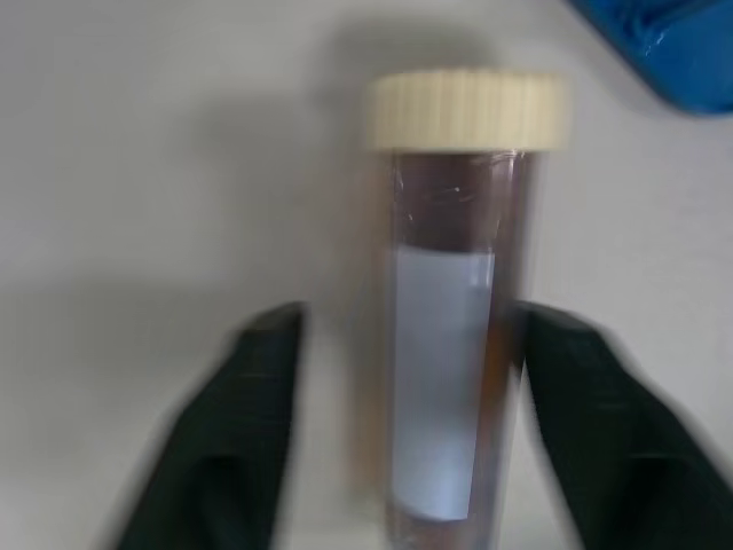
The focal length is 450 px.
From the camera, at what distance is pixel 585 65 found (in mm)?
94

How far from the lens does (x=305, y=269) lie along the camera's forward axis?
0.107m

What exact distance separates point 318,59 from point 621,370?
0.082 metres

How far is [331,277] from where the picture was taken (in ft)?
0.351

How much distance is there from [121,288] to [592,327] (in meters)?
0.105

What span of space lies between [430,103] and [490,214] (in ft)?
0.071

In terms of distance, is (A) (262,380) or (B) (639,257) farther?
(B) (639,257)

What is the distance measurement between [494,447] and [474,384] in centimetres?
1.9

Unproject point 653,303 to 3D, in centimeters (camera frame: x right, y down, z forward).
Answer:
(6.8, 0.6, 10.7)

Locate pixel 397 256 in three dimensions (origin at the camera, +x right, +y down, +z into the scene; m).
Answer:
(0.006, -0.004, 0.085)

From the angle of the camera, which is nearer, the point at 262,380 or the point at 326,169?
the point at 262,380

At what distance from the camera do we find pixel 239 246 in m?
0.106

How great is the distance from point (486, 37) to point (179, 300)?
9.1 centimetres

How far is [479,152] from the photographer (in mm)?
77

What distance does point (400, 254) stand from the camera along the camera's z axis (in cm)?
8.5

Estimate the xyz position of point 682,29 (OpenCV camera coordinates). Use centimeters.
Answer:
(6.3, -4.9, 8.9)

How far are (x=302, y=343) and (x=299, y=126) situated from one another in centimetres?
4.8

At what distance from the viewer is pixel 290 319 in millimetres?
95

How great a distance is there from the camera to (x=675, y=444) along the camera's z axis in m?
0.063

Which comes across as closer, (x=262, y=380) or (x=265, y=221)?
(x=262, y=380)

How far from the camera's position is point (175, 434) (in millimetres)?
67
